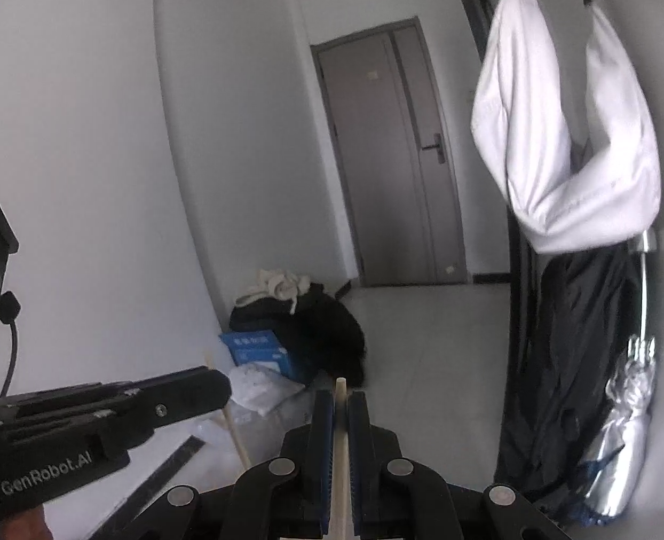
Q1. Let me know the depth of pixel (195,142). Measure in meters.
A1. Roughly 1.298 meters from the viewpoint.

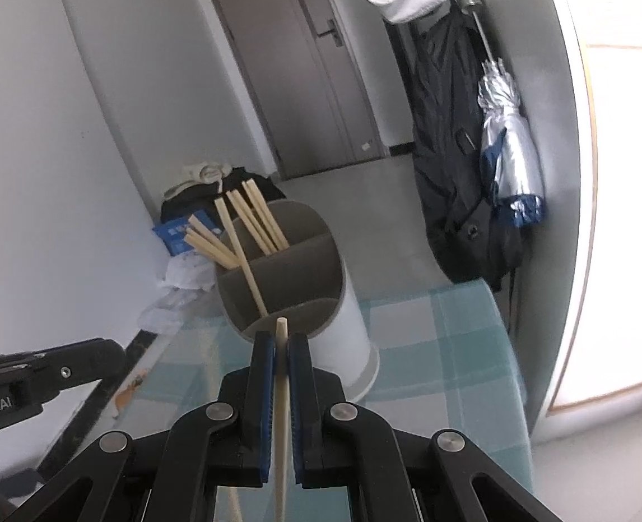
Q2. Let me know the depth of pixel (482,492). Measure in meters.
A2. Roughly 0.055 meters from the viewpoint.

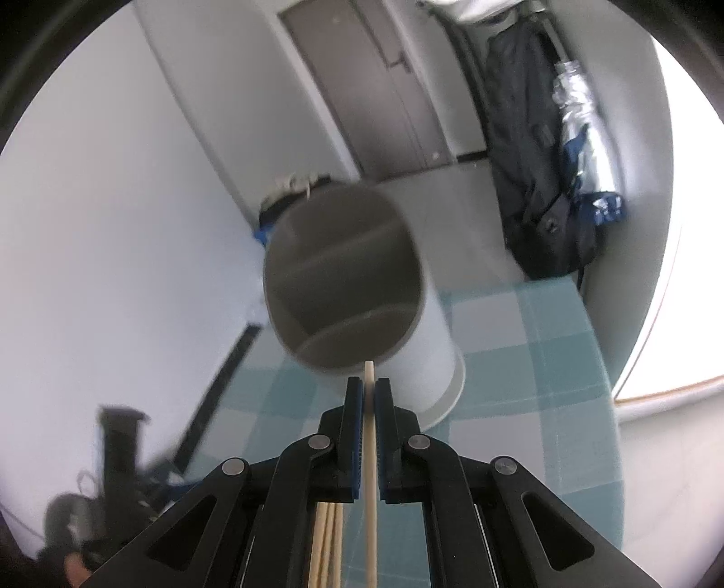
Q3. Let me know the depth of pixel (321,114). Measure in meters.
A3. Roughly 1.932 meters from the viewpoint.

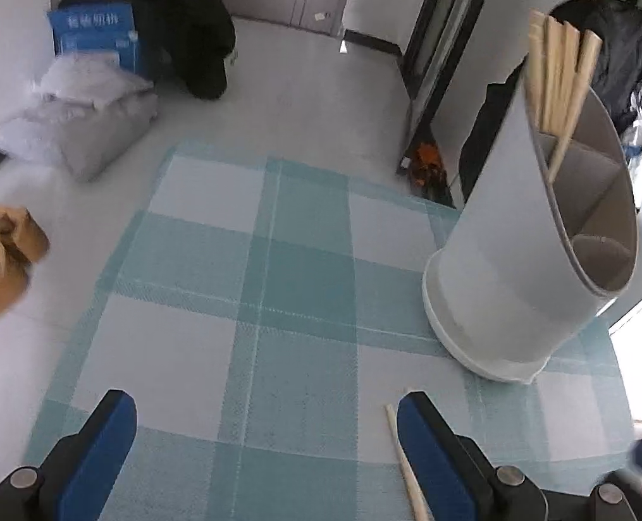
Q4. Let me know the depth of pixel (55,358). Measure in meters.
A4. Roughly 0.533 meters from the viewpoint.

